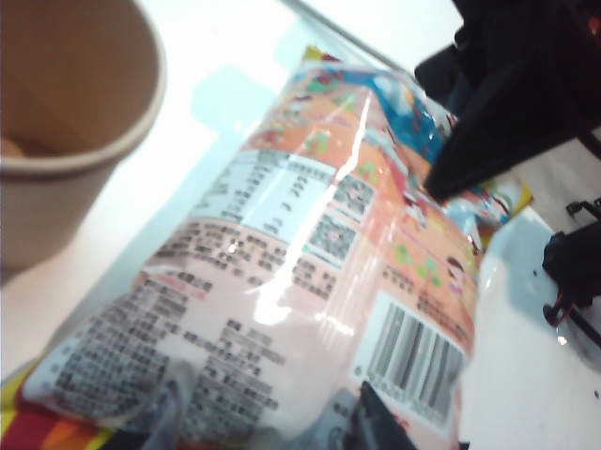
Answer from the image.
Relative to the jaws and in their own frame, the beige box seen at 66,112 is 8.3 centimeters to the left, 3.8 centimeters up and 9.7 centimeters forward.
